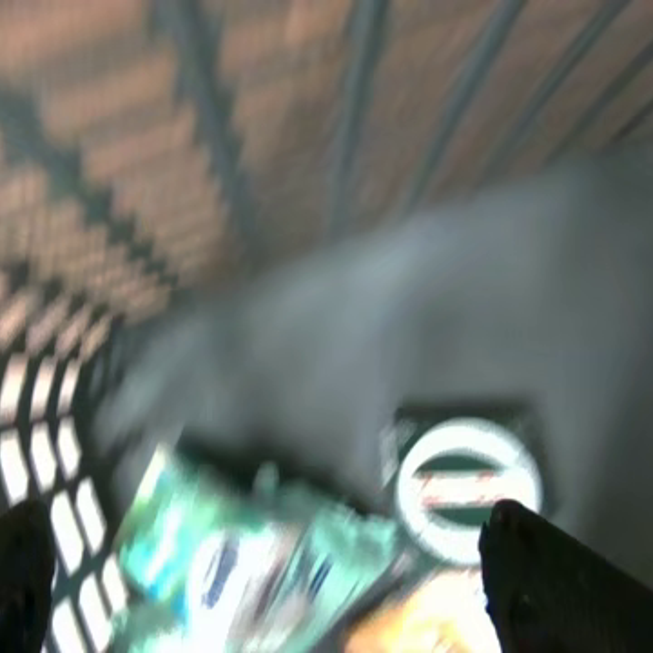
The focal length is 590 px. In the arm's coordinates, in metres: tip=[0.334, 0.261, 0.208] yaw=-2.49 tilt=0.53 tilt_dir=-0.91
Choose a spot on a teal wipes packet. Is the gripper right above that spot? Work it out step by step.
Teal wipes packet: at (254, 565)
Spot straight below the gripper: (262, 425)
Error right in the picture ≈ -0.003 m
Error up in the picture ≈ -0.050 m
Picture right, in the arm's axes = (cos(yaw), sin(yaw)) = (cos(-2.49), sin(-2.49)) = (-0.795, -0.606)
Picture up, in the arm's axes = (-sin(yaw), cos(yaw)) = (0.606, -0.795)
Move = error right × picture right + error up × picture up = -0.003 × (-0.795, -0.606) + (-0.050) × (0.606, -0.795) = (-0.028, 0.042) m
Target = tip + move = (0.334, 0.261) + (-0.028, 0.042) = (0.306, 0.303) m
Length of the move = √((-0.028)² + 0.042²) = 0.050 m
Lined up (within 0.02 m)? 0.050 ≥ 0.02, so no
